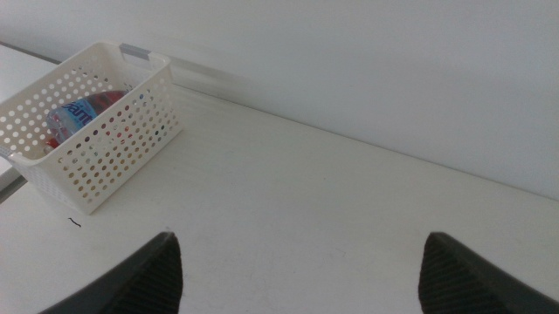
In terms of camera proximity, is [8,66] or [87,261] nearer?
[87,261]

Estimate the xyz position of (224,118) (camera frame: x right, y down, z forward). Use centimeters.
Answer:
(-10.7, -7.3, 75.6)

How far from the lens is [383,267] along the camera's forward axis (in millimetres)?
532

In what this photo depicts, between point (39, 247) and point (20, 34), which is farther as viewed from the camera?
point (20, 34)

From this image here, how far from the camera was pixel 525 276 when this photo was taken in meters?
0.501

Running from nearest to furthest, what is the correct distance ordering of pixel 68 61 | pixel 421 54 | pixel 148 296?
pixel 148 296 < pixel 421 54 < pixel 68 61

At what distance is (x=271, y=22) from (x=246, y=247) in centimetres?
34.5

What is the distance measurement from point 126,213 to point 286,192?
25.3 cm

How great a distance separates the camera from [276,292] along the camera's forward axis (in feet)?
1.703

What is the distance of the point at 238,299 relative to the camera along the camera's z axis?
1.688 feet

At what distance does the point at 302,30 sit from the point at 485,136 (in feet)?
1.008

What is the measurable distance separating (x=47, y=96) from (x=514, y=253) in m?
0.738

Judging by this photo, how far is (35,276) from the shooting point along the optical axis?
0.559 meters

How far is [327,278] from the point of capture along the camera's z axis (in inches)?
20.80

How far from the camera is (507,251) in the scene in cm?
52.8

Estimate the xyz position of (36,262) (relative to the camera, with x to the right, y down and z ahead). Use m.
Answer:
(-0.353, 0.154, 0.575)

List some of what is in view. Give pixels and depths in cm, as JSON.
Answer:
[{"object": "dustbin", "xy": [96, 131], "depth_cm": 56.3}]

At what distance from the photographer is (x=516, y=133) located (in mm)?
536
